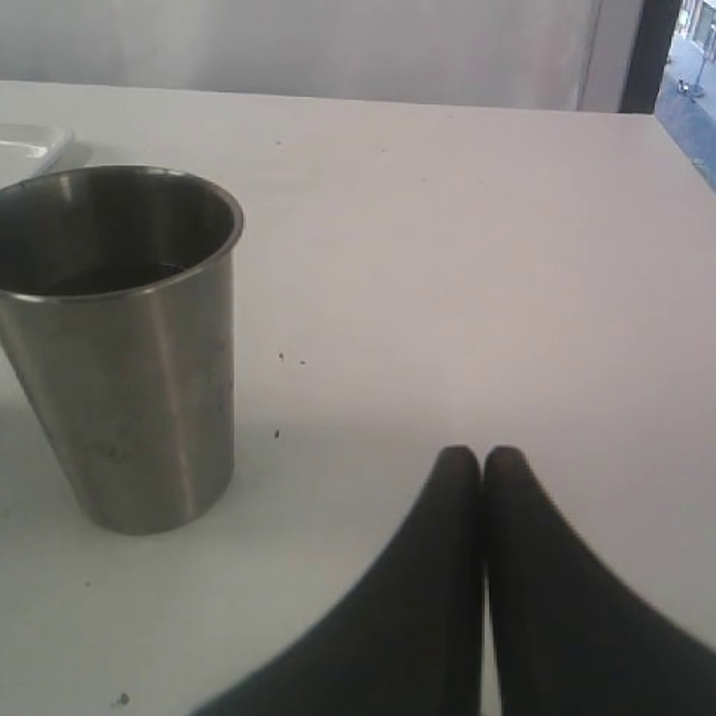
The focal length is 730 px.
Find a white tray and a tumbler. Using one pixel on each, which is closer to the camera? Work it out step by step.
White tray: at (20, 149), depth ~ 57.3 cm
Tumbler: at (115, 343), depth ~ 23.6 cm
Comparison: 23.6 < 57.3
Answer: tumbler
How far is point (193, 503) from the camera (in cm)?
30.6
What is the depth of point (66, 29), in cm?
76.1
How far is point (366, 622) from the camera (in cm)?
7.2
